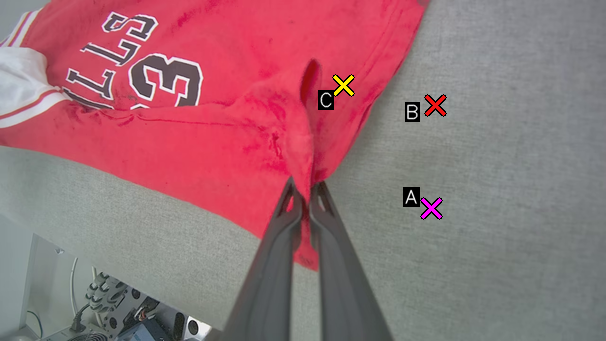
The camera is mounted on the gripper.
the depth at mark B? around 14.5 cm
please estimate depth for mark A around 14.4 cm
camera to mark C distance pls around 15.4 cm
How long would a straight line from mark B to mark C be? around 5.9 cm
